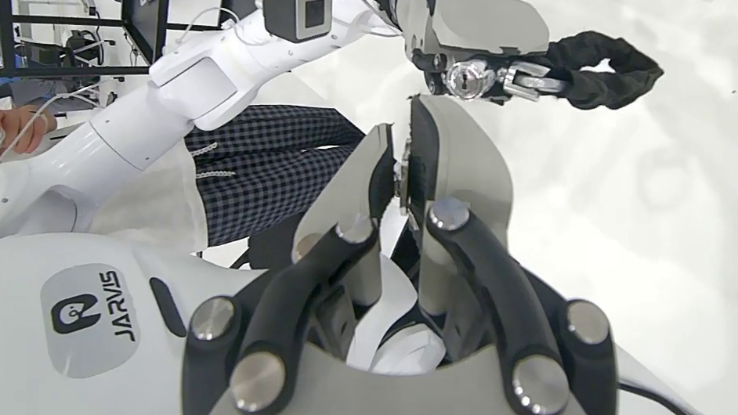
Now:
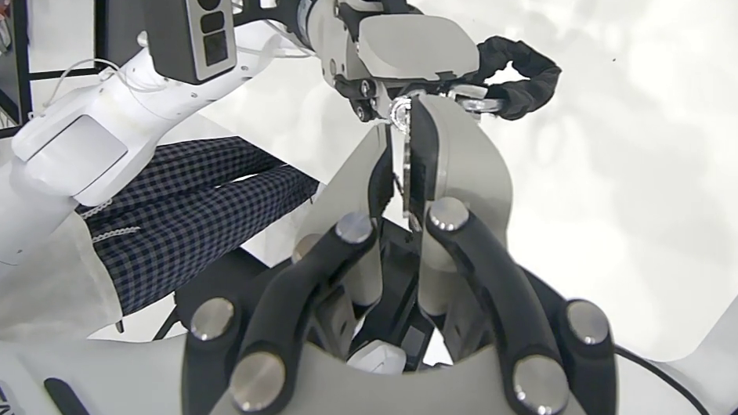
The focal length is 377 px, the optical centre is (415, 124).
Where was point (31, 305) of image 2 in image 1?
[138, 220]
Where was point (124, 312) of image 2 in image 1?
[209, 243]
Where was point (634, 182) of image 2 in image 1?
[730, 226]
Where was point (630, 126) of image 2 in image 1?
out of view
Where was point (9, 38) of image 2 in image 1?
out of view
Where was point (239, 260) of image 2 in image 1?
hidden
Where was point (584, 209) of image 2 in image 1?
[668, 243]
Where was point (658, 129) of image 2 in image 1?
out of view
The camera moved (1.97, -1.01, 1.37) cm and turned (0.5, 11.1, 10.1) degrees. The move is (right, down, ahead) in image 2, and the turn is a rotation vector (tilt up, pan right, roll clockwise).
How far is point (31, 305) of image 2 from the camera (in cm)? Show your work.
In image 1: (138, 220)
Lens distortion: too large to triangulate
Depth ≈ 57.1 cm
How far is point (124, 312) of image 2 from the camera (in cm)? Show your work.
In image 1: (209, 243)
Lens distortion: too large to triangulate
Depth ≈ 73.2 cm
